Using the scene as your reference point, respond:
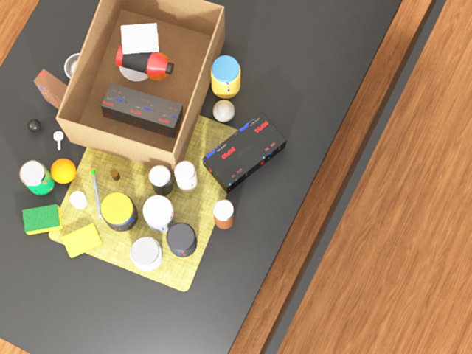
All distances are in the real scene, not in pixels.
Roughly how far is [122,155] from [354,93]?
0.64 meters

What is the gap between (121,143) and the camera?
7.530ft

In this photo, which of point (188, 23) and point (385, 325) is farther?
point (385, 325)

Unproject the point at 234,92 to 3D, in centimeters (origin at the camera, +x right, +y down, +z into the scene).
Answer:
(-0.5, -22.3, 247.1)

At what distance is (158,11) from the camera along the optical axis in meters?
2.48

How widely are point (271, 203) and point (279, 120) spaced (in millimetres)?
226

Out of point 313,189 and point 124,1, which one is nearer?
point 124,1

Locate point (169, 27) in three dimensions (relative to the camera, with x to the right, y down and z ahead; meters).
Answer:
(-0.182, -0.407, 2.543)

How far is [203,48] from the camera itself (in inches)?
99.60

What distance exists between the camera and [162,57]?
2385 millimetres

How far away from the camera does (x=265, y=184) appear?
2.45m

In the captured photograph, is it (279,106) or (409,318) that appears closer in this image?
(279,106)

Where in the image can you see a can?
(37,178)

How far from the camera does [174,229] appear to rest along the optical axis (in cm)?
231.0

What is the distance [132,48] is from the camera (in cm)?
235.0

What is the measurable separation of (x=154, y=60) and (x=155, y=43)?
43 mm

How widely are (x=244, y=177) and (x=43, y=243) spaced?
54.7 centimetres

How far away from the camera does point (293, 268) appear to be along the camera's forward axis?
329.5cm
